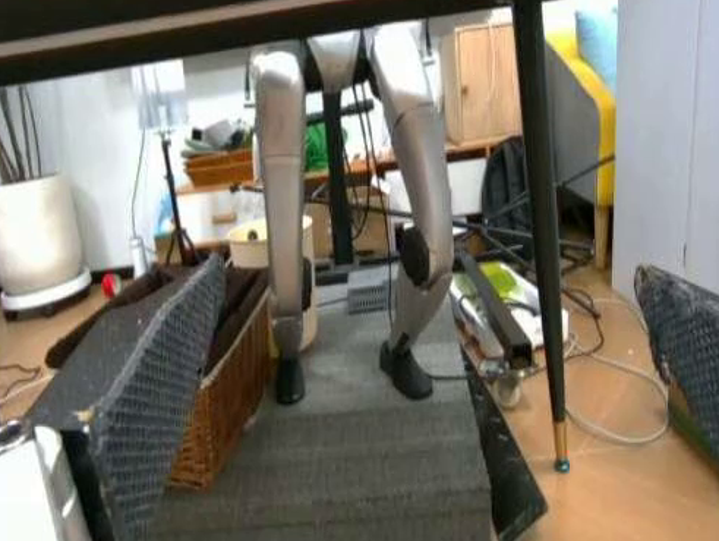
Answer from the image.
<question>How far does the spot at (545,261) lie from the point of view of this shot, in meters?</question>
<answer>Roughly 0.892 m.</answer>
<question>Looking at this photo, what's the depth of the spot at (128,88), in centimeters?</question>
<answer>Roughly 251.7 cm.</answer>
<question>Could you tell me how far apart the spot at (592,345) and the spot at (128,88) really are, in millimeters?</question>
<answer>Roughly 2390 mm.</answer>
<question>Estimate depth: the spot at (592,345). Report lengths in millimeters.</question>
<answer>Roughly 1478 mm.</answer>
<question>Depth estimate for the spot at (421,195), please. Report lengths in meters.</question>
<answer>Roughly 0.961 m.</answer>
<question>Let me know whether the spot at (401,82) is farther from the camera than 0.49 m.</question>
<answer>Yes.</answer>
